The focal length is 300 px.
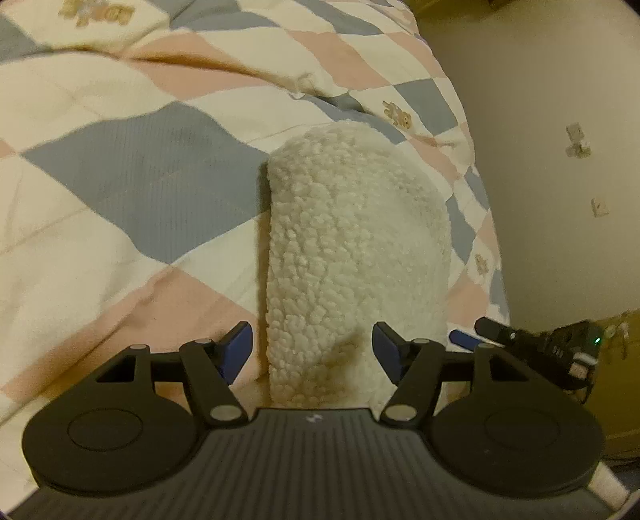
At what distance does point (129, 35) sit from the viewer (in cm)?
17.7

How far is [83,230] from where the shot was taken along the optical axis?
0.136 m

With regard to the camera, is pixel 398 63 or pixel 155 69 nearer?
pixel 155 69

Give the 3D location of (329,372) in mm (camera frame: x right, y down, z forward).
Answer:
(9, 72, 173)

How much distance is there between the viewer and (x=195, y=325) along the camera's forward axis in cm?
17.4

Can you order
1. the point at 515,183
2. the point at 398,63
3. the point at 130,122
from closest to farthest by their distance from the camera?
1. the point at 130,122
2. the point at 398,63
3. the point at 515,183

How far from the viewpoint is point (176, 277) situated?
0.174 meters

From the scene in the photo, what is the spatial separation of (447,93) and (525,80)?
4.012 ft

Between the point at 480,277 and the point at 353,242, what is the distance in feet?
1.625

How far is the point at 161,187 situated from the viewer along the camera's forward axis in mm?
182

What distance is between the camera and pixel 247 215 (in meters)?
0.216

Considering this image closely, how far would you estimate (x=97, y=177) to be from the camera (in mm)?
149

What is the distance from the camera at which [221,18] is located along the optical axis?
260 millimetres

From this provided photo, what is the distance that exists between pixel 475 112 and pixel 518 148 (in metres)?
0.350

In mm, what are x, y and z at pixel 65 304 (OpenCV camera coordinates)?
(-134, 26, 116)

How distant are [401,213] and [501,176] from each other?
60.84 inches

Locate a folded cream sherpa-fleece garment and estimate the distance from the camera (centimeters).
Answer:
[352,256], 18.1 centimeters

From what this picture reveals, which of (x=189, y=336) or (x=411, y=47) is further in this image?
(x=411, y=47)
